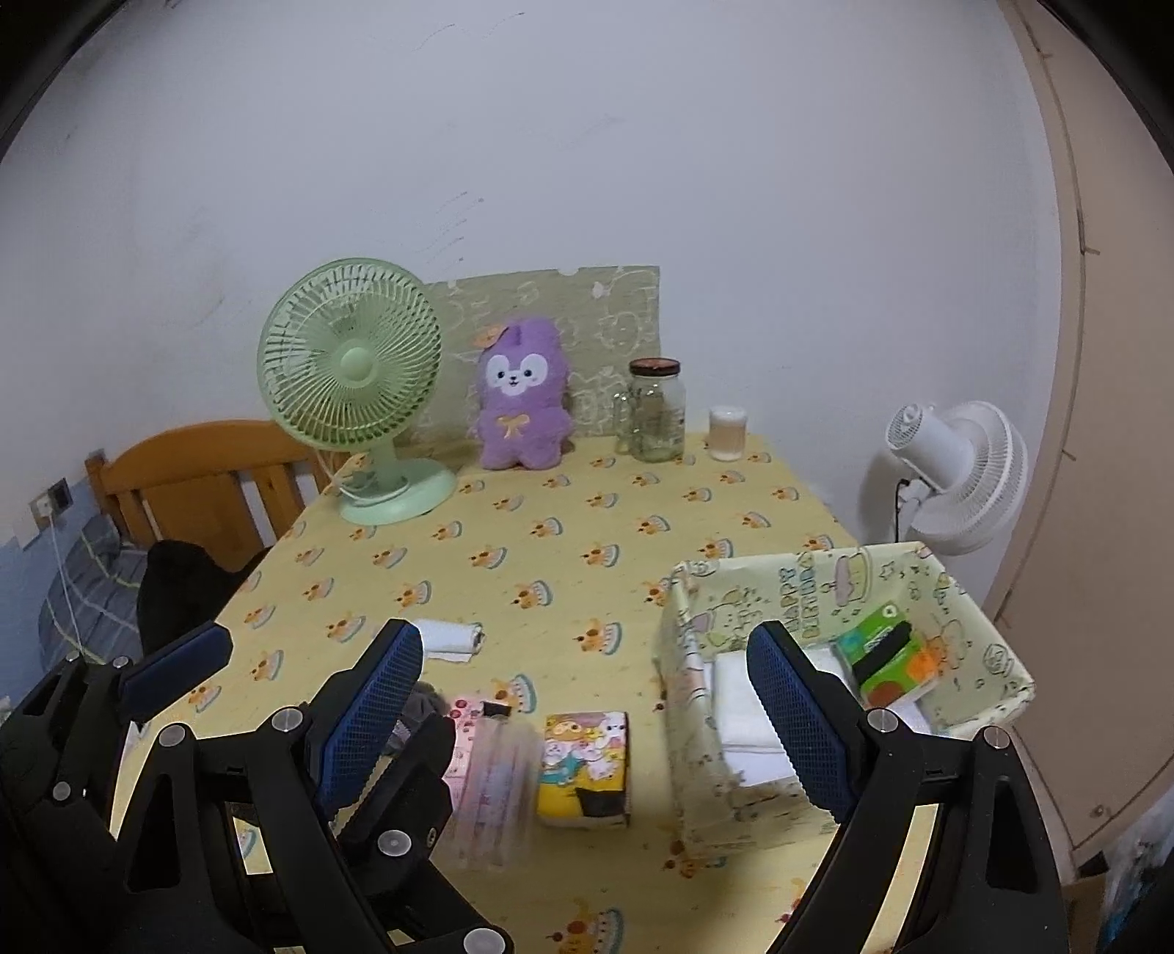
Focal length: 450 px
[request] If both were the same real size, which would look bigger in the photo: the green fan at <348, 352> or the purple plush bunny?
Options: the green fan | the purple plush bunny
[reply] the green fan
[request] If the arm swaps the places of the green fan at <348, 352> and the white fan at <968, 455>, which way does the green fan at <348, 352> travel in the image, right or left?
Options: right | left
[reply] right
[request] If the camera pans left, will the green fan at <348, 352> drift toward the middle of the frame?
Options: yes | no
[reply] yes
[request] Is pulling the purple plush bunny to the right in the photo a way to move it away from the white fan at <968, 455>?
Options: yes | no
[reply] no
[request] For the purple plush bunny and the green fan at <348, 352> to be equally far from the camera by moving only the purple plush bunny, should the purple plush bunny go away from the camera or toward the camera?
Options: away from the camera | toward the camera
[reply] toward the camera
